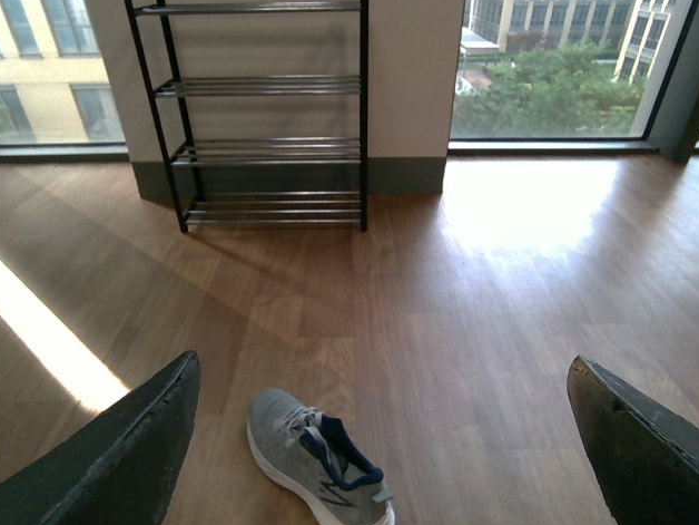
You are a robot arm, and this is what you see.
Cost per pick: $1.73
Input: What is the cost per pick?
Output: $1.73
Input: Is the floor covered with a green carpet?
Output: No
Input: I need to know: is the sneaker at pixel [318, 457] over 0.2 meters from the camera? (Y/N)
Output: Y
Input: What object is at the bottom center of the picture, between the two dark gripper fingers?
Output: A gray sneaker
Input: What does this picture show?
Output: A gray sneaker lies on a wood-look floor between two dark gripper fingers, with an empty black metal rack against the wall between large windows.
